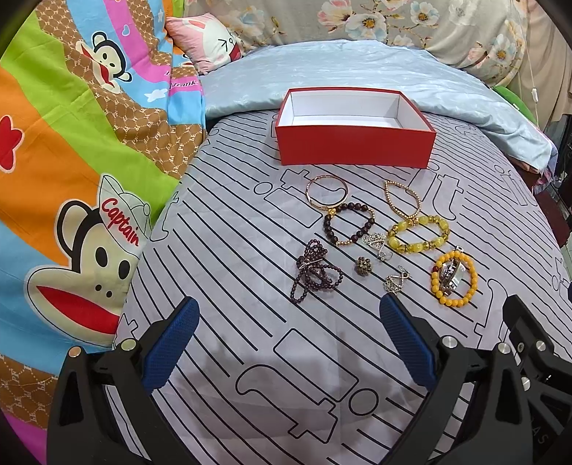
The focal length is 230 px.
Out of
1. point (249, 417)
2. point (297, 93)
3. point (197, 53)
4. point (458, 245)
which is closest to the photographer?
point (249, 417)

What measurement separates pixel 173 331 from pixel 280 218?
19.8 centimetres

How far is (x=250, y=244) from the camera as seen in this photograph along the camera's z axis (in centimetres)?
24.9

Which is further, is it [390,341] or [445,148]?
[445,148]

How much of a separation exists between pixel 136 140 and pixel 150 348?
1.445 ft

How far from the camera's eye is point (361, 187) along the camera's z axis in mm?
281

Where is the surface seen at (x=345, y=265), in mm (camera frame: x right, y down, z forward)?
(61, 33, 221)

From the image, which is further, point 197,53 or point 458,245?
point 197,53

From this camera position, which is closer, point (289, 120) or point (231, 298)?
point (231, 298)

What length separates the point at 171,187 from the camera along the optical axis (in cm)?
37.5

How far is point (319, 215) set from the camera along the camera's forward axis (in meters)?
0.26

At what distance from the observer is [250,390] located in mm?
158

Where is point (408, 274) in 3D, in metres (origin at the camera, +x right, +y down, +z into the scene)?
(0.124, 0.043, 0.202)

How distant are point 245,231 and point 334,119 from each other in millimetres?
300

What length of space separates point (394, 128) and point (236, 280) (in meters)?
0.27

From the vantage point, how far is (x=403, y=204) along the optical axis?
0.26 m

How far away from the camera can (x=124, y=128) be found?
1.008ft

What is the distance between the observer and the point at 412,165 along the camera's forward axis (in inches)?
11.40

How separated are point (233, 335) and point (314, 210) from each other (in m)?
0.17

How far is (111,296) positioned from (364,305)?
294mm

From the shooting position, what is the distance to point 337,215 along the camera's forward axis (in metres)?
0.26

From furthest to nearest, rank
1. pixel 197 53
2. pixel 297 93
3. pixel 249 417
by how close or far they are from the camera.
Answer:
pixel 197 53
pixel 297 93
pixel 249 417

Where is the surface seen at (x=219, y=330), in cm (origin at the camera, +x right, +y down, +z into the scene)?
(-6.4, 9.4, 19.6)
